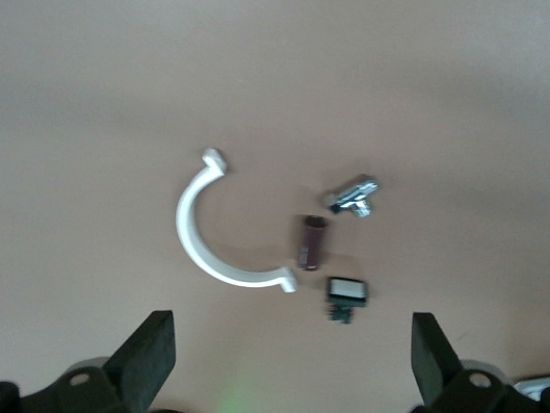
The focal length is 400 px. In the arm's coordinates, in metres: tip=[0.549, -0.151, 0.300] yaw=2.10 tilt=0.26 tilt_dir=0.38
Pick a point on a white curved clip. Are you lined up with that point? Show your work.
White curved clip: at (202, 239)
Spot straight below the gripper: (319, 144)
Offset right in the picture ≈ -0.150 m
Offset up in the picture ≈ -0.123 m
Picture right, in the arm's axes = (cos(yaw), sin(yaw)) = (cos(2.10), sin(2.10)) = (-0.505, 0.863)
Picture up, in the arm's axes = (-sin(yaw), cos(yaw)) = (-0.863, -0.505)
Move = offset right × picture right + offset up × picture up = -0.150 × (-0.505, 0.863) + (-0.123) × (-0.863, -0.505) = (0.182, -0.067) m
Goal = tip + move = (0.549, -0.151) + (0.182, -0.067) = (0.731, -0.218) m
Length of the move = √(0.182² + (-0.067)²) = 0.194 m
Lined up (within 0.02 m)? 0.194 ≥ 0.02, so no
